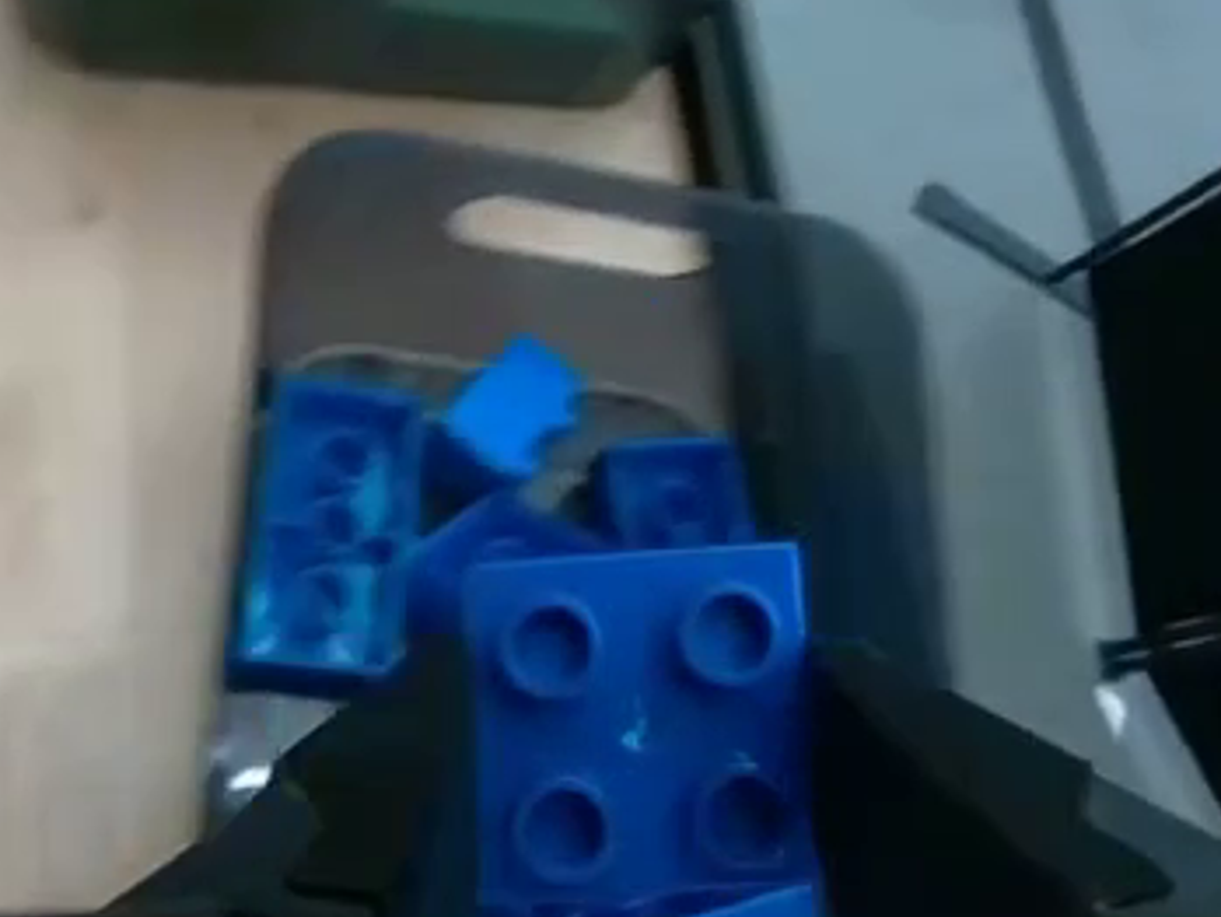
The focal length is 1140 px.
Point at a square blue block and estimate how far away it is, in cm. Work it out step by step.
Location: (634, 722)
Edges: (630, 555), (649, 894)
Size in the image = sqrt((649 - 630)^2 + (894 - 555)^2) = 340 px
Physical size: about 3.0 cm
Distance from the camera = focal length * physical size / size in the image = 1140 * 3.0 / 340 = 10.1 cm
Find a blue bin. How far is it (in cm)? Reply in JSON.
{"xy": [533, 218], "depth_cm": 25.0}
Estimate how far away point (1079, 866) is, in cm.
6.3
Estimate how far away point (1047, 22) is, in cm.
175.2
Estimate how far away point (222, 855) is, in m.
0.064
